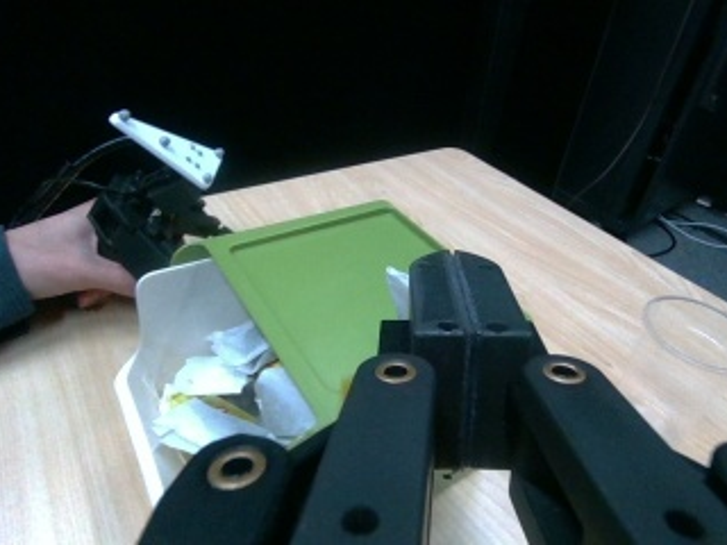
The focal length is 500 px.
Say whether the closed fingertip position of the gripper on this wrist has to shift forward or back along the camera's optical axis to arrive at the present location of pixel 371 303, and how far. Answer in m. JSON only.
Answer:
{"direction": "forward", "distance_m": 0.137}

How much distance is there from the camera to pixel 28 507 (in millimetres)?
285

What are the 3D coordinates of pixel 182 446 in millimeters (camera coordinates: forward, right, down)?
(243, -86, 83)

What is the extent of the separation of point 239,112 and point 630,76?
3.434 feet

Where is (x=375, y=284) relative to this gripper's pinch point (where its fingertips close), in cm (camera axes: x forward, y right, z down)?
(15.0, -1.0, 0.0)

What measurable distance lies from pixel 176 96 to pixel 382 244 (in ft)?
3.060

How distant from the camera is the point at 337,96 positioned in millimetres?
1300

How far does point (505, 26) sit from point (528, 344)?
5.161ft

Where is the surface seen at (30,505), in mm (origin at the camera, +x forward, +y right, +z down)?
(286, -183, 129)

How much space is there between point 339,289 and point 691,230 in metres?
2.067

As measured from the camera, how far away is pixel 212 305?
0.296 meters

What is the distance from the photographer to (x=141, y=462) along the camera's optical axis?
0.243 m

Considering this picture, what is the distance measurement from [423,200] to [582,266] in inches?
7.95

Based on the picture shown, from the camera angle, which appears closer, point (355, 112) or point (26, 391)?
point (26, 391)

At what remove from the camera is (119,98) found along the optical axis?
99.6 cm

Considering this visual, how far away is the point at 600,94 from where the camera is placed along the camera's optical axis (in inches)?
54.37

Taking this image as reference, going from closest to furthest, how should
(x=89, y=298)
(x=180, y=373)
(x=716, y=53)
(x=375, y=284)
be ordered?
(x=375, y=284) → (x=180, y=373) → (x=89, y=298) → (x=716, y=53)

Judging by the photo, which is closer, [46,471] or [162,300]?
[162,300]

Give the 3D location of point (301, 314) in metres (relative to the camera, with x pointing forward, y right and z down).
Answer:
(0.237, -0.029, 0.020)

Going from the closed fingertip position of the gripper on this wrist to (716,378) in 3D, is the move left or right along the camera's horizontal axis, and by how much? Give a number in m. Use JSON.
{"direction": "right", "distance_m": 0.191}

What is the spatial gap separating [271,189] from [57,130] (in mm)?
610

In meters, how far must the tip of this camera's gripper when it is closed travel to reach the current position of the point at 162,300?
0.211

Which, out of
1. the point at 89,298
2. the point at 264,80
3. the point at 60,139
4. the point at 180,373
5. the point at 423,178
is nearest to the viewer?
the point at 180,373

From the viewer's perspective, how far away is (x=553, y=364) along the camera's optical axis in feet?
0.240

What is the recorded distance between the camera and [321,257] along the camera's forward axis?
0.908 feet

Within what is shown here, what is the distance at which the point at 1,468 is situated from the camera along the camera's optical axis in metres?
0.302
